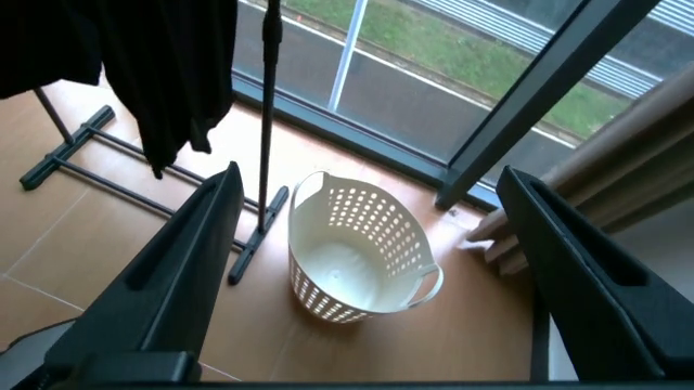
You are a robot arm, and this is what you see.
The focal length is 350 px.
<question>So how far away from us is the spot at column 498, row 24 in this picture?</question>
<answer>Approx. 108.5 cm</answer>
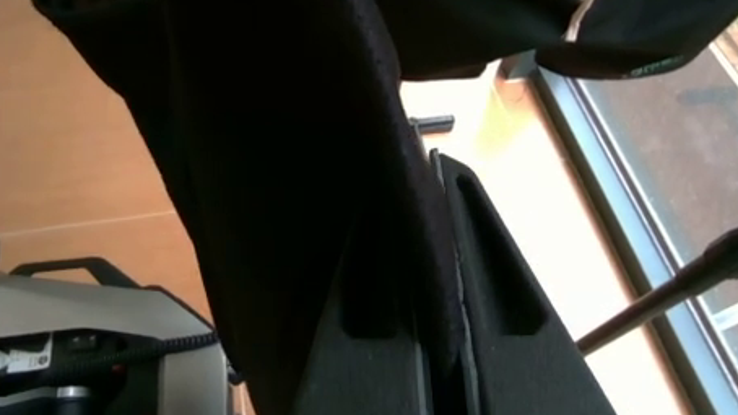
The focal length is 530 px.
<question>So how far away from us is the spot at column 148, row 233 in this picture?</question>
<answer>Approx. 117.4 cm</answer>
